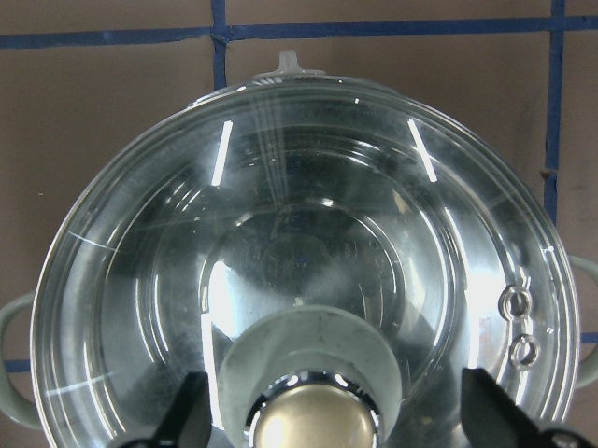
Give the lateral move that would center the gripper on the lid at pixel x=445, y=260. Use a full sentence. The TCP must translate sideways to align with the lid at pixel x=445, y=260, by 6.5cm right.
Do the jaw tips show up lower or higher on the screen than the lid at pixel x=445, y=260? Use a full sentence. The jaw tips are lower in the frame.
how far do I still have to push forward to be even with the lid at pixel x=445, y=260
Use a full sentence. Counting only the direction the gripper points, the lid at pixel x=445, y=260 is ahead of the jaw tips by 7.7cm.
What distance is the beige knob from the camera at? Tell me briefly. The scene depth at the beige knob is 13.4cm.
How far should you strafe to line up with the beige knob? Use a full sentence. Centering the tool tip on the beige knob calls for a sideways translation of 0.7cm left.
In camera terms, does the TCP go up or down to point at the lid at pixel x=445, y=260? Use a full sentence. Judging by the wrist camera, the tool tip reaches alignment with the lid at pixel x=445, y=260 by moving up.
